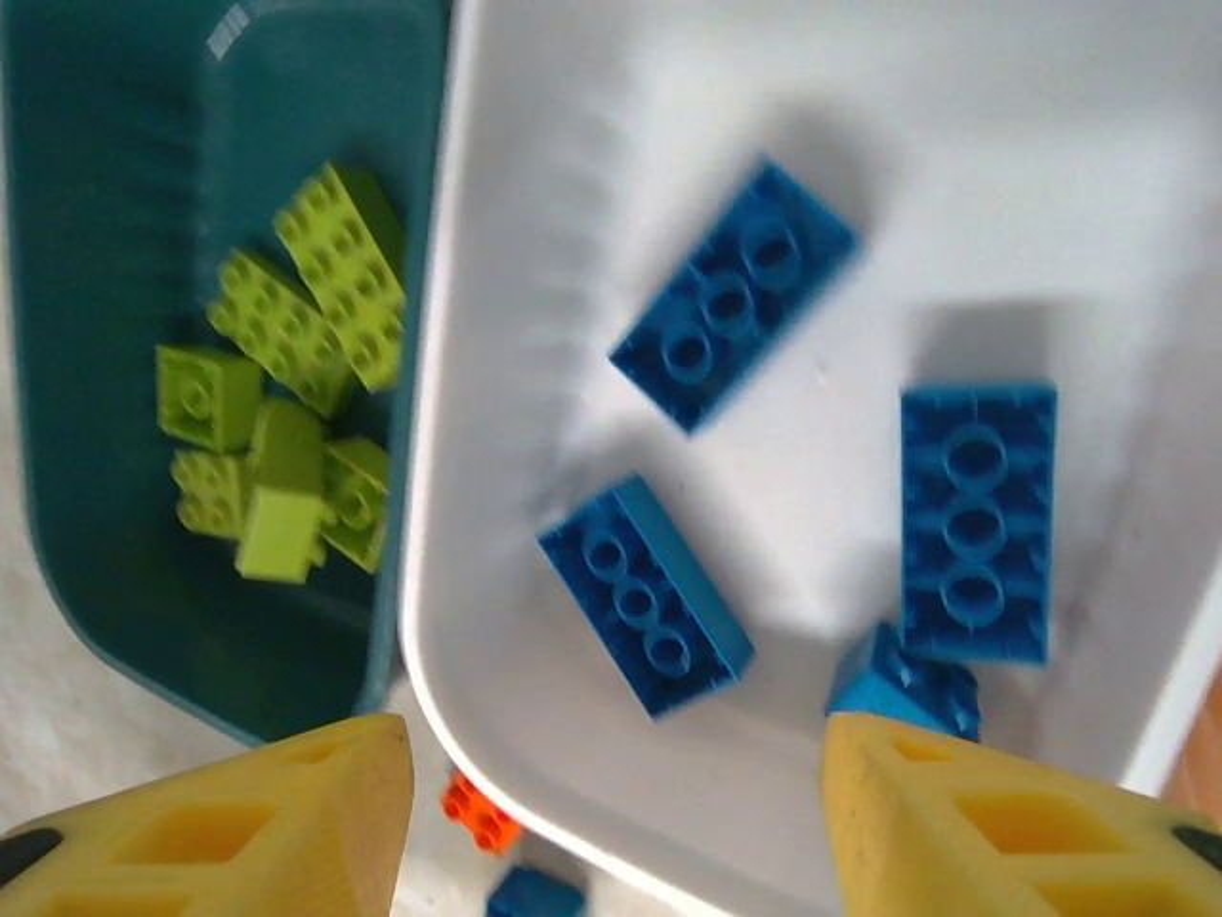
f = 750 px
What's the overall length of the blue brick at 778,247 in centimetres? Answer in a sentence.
It's about 6.2 cm long.

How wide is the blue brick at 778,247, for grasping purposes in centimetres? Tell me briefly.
Something like 3.0 cm.

